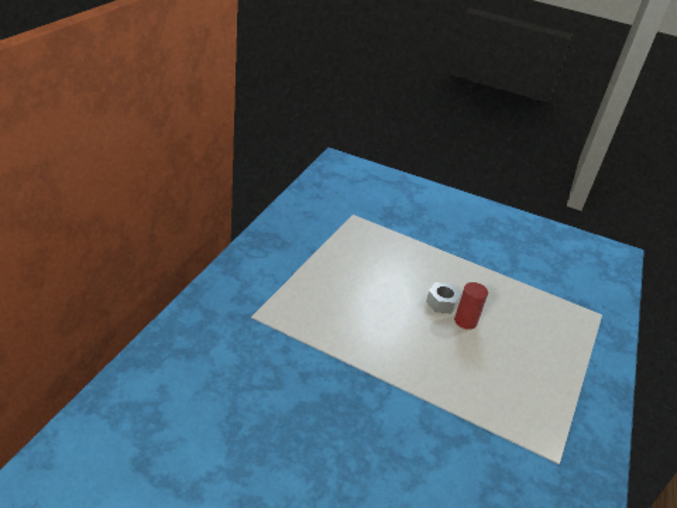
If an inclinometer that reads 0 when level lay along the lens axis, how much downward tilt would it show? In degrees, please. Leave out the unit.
37
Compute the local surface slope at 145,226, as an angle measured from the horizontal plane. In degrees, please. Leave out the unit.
90
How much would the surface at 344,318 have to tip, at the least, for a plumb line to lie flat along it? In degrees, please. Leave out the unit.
90
